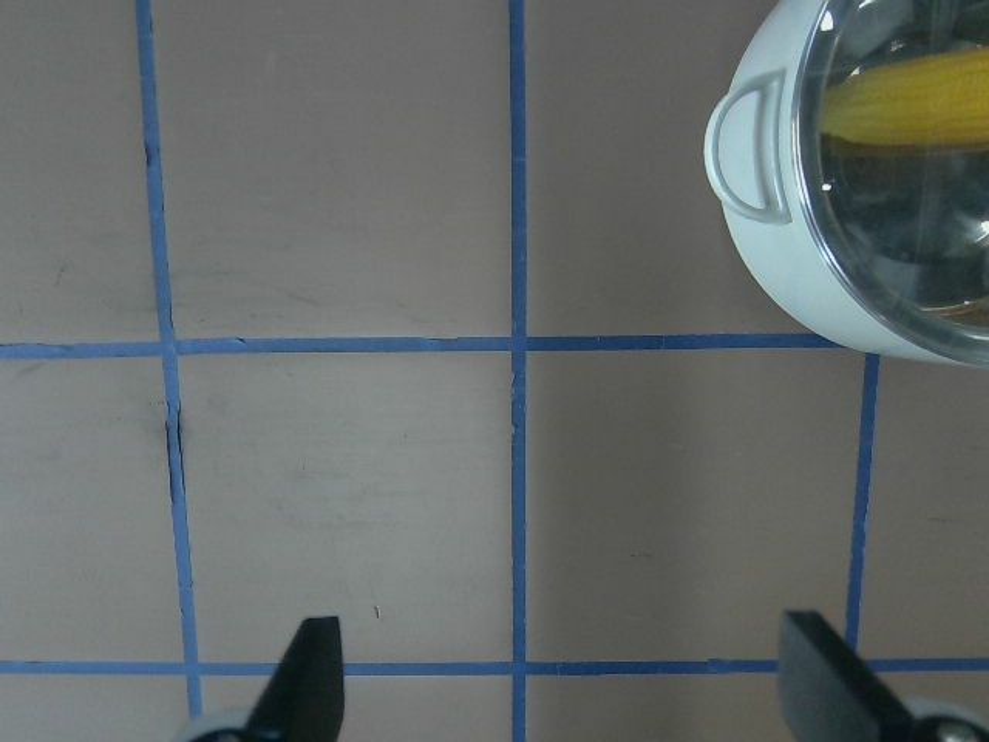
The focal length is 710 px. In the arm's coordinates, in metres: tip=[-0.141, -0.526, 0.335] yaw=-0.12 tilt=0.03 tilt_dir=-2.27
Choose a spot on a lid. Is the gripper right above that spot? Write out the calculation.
Lid: at (890, 108)
Spot straight below the gripper: (526, 392)
Gap right in the image ≈ 0.194 m
Gap up in the image ≈ 0.165 m
Image right, in the arm's axes = (cos(yaw), sin(yaw)) = (cos(-0.12), sin(-0.12)) = (0.993, -0.120)
Image up, in the arm's axes = (-sin(yaw), cos(yaw)) = (0.120, 0.993)
Move = gap right × image right + gap up × image up = 0.194 × (0.993, -0.120) + 0.165 × (0.120, 0.993) = (0.212, 0.141) m
Target = tip + move = (-0.141, -0.526) + (0.212, 0.141) = (0.071, -0.385) m
Length of the move = √(0.212² + 0.141²) = 0.255 m
Lined up (within 0.02 m)? 0.255 ≥ 0.02, so no
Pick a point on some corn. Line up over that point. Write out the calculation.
Corn: at (924, 101)
Spot straight below the gripper: (526, 392)
Gap right in the image ≈ 0.210 m
Gap up in the image ≈ 0.168 m
Image right, in the arm's axes = (cos(yaw), sin(yaw)) = (cos(-0.12), sin(-0.12)) = (0.993, -0.120)
Image up, in the arm's axes = (-sin(yaw), cos(yaw)) = (0.120, 0.993)
Move = gap right × image right + gap up × image up = 0.210 × (0.993, -0.120) + 0.168 × (0.120, 0.993) = (0.229, 0.142) m
Target = tip + move = (-0.141, -0.526) + (0.229, 0.142) = (0.088, -0.384) m
Length of the move = √(0.229² + 0.142²) = 0.269 m
Lined up before the move (within 0.02 m)? 0.269 ≥ 0.02, so no
